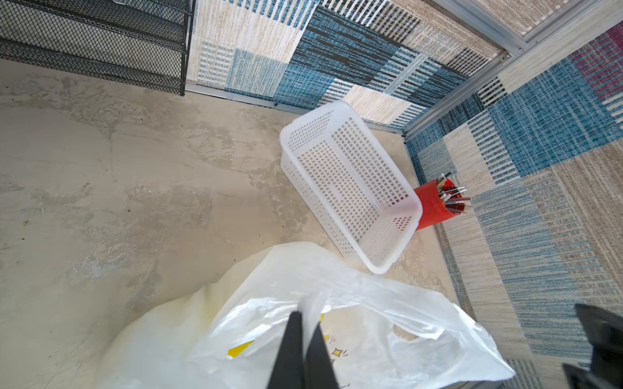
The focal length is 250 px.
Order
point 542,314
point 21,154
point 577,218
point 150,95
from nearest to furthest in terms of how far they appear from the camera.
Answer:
1. point 21,154
2. point 150,95
3. point 577,218
4. point 542,314

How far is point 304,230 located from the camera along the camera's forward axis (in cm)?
57.1

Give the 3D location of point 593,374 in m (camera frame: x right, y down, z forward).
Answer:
(0.225, 0.135, 0.206)

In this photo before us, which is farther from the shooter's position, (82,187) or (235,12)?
(235,12)

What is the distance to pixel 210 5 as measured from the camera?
44.4 centimetres

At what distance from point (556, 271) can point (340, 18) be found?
2.519 ft

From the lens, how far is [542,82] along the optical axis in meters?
0.634

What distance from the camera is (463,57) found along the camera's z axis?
2.247 ft

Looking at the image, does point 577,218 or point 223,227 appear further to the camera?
point 577,218

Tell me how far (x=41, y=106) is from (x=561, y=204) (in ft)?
3.631

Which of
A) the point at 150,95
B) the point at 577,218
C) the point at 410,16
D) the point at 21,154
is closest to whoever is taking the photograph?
the point at 21,154

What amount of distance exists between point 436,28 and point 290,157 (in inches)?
18.30

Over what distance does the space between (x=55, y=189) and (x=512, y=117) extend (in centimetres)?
103.6

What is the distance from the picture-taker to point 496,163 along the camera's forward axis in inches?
28.86

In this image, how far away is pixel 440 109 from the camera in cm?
85.8

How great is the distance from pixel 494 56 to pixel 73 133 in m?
1.017

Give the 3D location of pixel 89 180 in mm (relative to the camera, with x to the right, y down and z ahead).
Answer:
(-373, -22, 403)

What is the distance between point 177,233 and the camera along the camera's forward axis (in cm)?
44.1

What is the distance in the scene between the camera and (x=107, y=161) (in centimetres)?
42.7

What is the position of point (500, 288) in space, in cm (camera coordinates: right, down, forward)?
(54.6, 25.4, 73.0)

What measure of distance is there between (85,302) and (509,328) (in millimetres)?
976

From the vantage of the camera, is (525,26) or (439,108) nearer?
(525,26)

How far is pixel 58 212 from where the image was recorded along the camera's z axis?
36.9 cm
